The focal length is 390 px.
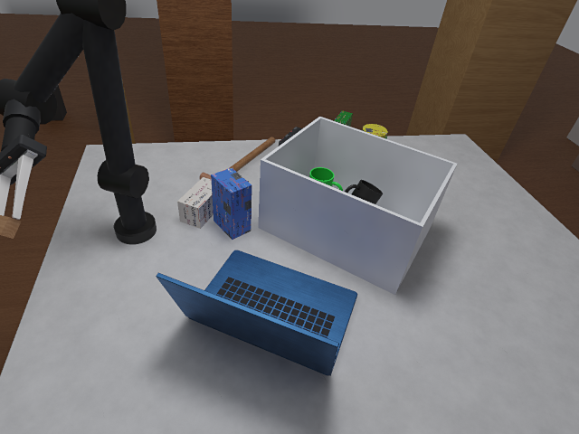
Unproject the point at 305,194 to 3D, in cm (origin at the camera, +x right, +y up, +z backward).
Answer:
(3.7, 5.2, -91.0)

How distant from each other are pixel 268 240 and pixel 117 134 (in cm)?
44.4

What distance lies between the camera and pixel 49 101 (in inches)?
31.53

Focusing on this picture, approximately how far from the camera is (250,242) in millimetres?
1023

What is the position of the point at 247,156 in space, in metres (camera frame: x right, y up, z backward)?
(-0.140, 0.201, -1.295)

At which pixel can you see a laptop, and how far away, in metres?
(274, 299), 0.873 metres

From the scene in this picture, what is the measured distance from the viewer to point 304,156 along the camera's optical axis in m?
1.130

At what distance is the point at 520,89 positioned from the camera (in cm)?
234.1

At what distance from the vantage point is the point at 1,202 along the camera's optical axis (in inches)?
26.62

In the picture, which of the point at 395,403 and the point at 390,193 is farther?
the point at 390,193

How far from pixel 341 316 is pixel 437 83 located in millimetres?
2099

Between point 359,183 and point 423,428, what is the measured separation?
23.45 inches

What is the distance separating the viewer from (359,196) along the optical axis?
1.052m

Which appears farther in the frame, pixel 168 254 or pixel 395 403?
pixel 168 254

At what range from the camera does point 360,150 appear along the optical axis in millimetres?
1108

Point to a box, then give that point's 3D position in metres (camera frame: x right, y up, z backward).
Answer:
(232, 202), at (-0.140, 0.034, -0.946)

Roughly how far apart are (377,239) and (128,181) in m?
0.570

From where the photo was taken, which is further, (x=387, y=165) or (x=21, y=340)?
(x=387, y=165)

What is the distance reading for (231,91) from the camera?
2.115 metres
